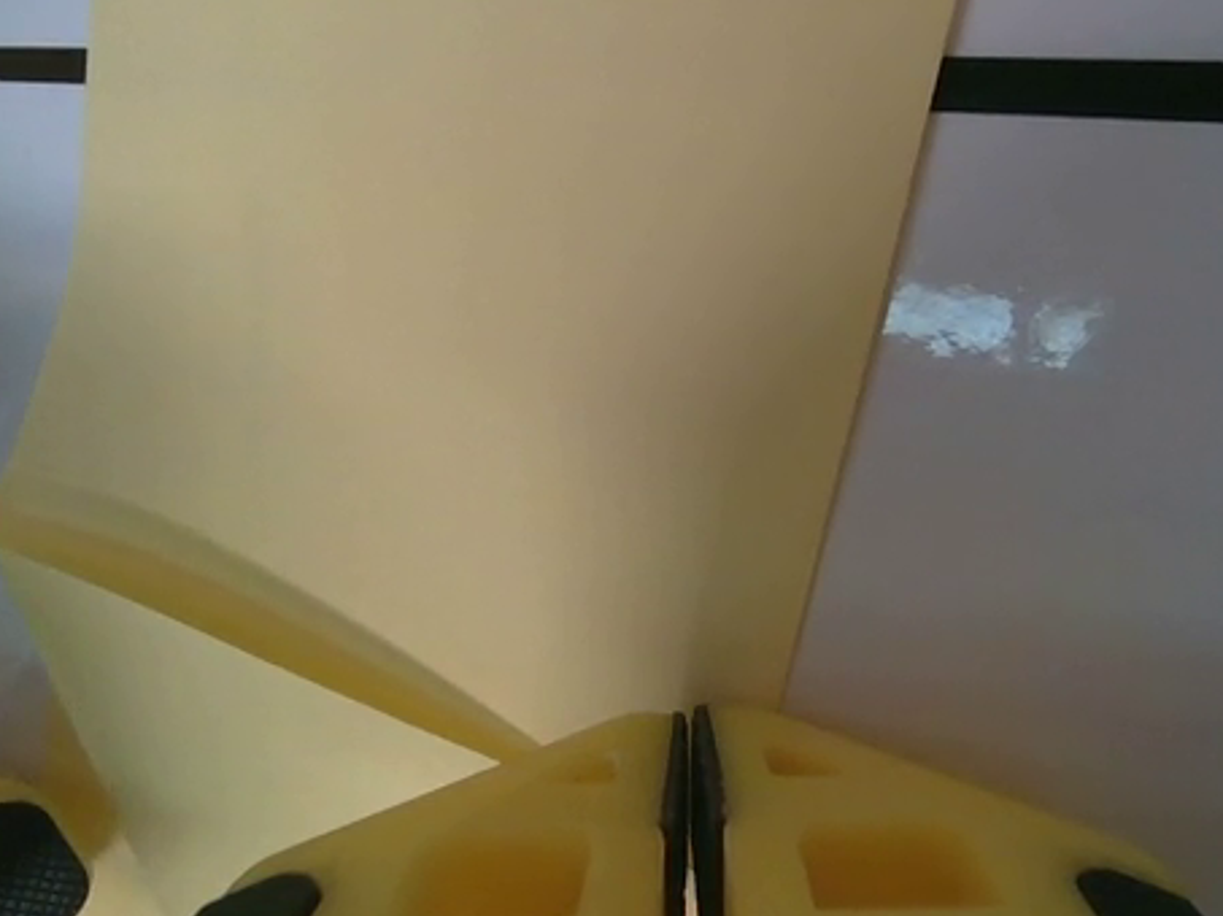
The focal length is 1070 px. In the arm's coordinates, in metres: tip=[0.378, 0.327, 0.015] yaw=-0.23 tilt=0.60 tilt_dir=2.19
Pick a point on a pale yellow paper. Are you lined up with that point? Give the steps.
Pale yellow paper: pixel (519, 33)
Going straight down, the gripper lands at: (704, 755)
Gap right in the picture ~ -0.015 m
Gap up in the picture ~ 0.064 m
Picture right, in the arm's axes = (cos(yaw), sin(yaw)) = (cos(-0.23), sin(-0.23)) = (0.974, -0.228)
Picture up, in the arm's axes = (-sin(yaw), cos(yaw)) = (0.228, 0.974)
Move = gap right * picture right + gap up * picture up = -0.015 * (0.974, -0.228) + 0.064 * (0.228, 0.974) = (0.000, 0.066) m
Target = tip + move = (0.378, 0.327) + (0.000, 0.066) = (0.378, 0.393) m
Distance to move = sqrt(0.000**2 + 0.066**2) = 0.066 m
Lined up (within 0.02 m)? 0.066 >= 0.02, so no
